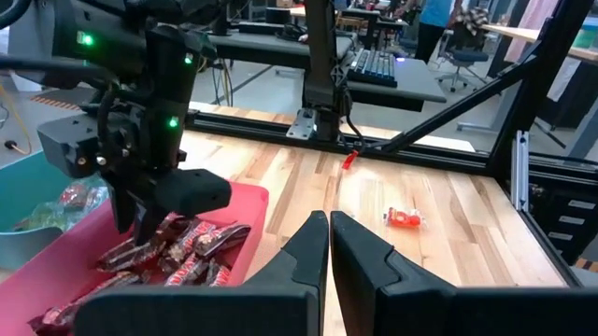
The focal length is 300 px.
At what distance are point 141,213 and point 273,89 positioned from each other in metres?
3.81

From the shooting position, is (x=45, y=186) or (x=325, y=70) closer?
(x=45, y=186)

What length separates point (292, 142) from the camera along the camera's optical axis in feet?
2.20

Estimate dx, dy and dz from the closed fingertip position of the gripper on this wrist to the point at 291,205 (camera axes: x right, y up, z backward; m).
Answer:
(-0.025, -0.037, -0.380)

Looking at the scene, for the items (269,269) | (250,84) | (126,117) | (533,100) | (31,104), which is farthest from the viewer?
(250,84)

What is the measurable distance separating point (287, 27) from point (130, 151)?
0.94m

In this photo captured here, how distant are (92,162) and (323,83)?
42.7 centimetres

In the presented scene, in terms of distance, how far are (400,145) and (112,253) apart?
53.5 centimetres

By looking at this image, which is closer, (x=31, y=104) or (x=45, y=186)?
(x=45, y=186)

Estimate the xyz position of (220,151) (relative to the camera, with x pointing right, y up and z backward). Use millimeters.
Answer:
(-169, 40, -627)

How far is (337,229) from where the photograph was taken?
3.51 inches

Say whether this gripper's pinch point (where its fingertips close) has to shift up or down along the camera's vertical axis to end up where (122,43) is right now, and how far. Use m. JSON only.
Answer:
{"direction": "up", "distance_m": 0.112}

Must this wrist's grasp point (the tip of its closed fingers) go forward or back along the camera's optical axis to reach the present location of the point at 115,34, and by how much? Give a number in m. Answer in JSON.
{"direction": "forward", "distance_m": 0.102}

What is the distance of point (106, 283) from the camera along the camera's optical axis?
0.31m

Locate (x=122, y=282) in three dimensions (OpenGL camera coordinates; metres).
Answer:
(-0.187, -0.117, -0.314)

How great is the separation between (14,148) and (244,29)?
2.36 metres

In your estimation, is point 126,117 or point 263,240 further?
point 263,240

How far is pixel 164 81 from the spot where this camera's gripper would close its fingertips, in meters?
0.22

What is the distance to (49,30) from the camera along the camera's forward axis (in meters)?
0.19

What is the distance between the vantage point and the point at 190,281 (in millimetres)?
322

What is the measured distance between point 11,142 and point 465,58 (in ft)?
15.86

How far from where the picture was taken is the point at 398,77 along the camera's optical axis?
41.82 inches

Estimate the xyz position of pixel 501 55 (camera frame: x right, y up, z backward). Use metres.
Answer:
(2.423, 1.400, -3.632)

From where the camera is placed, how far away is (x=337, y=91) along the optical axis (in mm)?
589

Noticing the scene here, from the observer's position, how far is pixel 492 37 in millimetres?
3934

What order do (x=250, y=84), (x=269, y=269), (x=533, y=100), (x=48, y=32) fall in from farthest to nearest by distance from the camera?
1. (x=250, y=84)
2. (x=533, y=100)
3. (x=48, y=32)
4. (x=269, y=269)

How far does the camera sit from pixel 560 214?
2.041ft
